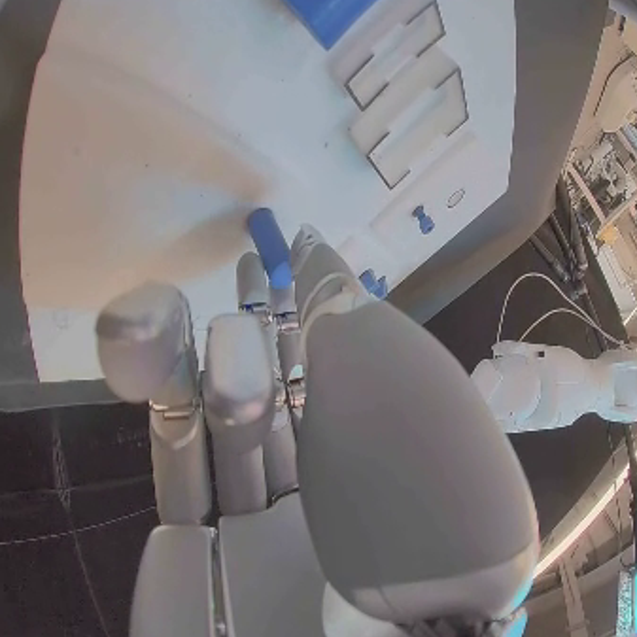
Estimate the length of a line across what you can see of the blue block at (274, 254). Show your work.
Actual size ≈ 4.1 cm
Edge pixels: (257, 211), (287, 286)
Apparent size = √((287 − 257)² + (286 − 211)²) = 81 px
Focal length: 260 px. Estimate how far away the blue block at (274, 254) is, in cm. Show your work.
Distance = focal length × actual size / apparent size = 260 × 4.1 / 81 = 13.2 cm
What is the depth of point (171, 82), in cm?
6.7
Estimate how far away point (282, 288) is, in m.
0.135
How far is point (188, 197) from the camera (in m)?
0.112
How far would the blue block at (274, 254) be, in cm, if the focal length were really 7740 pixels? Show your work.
Distance = focal length × actual size / apparent size = 7740 × 4.1 / 81 = 391.8 cm
